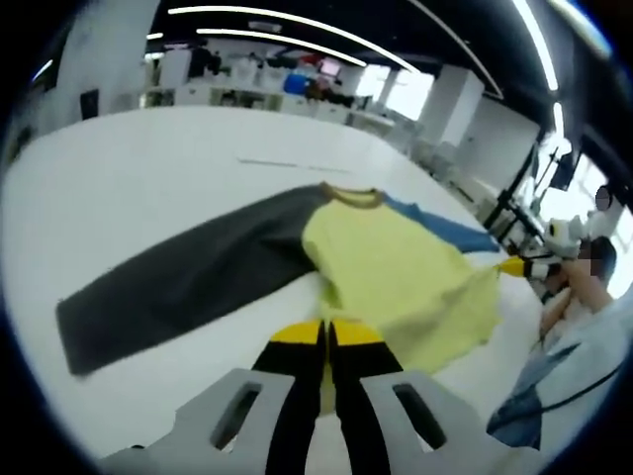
> closer one? the spot at (323, 50) / the spot at (475, 371)
Reply in plain English.
The spot at (475, 371) is nearer.
> What's the camera's distance to the spot at (265, 364) in cm? Reply in plain English.
Estimated at 6.9 cm.
> How much is the distance from the spot at (323, 50) to the spot at (280, 382) in cm? Reply in plain English.
655.5 cm or so.
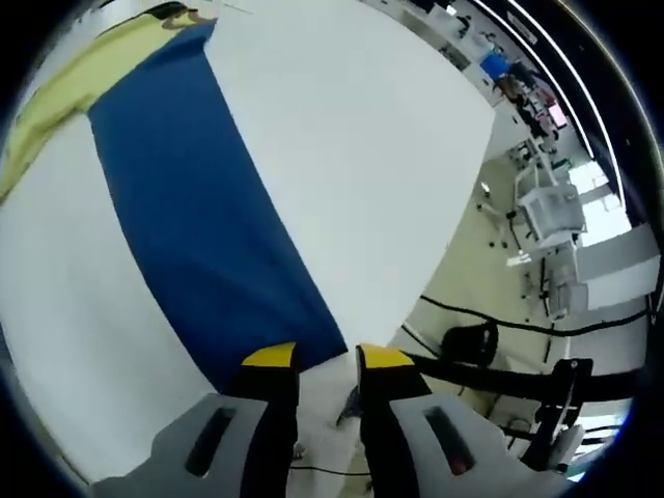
> closer one? the spot at (326, 67) / the spot at (249, 270)
Reply in plain English.
The spot at (249, 270) is nearer.
> What's the camera's distance to the spot at (337, 196) in cm? Reply in plain English.
Estimated at 15.4 cm.
> How much is the distance from the spot at (249, 173) to the spot at (326, 67) in cm? Reply in plain English.
18.1 cm or so.
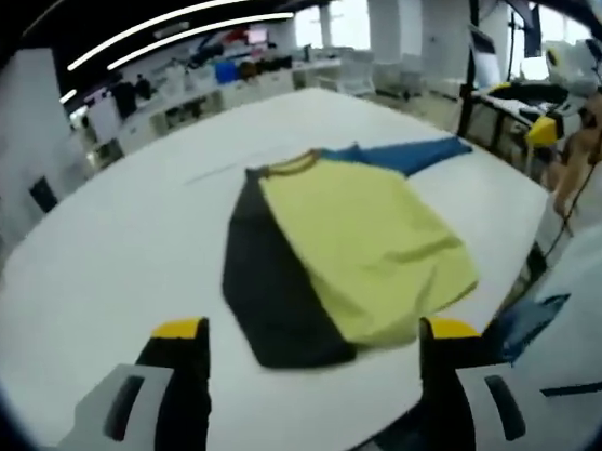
> closer one? the spot at (311, 113) / the spot at (418, 161)
Reply in plain English.
The spot at (418, 161) is nearer.
> What's the camera's distance to the spot at (291, 341) in cm? Reply in plain English.
Estimated at 22.0 cm.
> How much is the distance from the spot at (417, 98) to the spot at (345, 234) in cm? Reply in plain English.
436.3 cm or so.
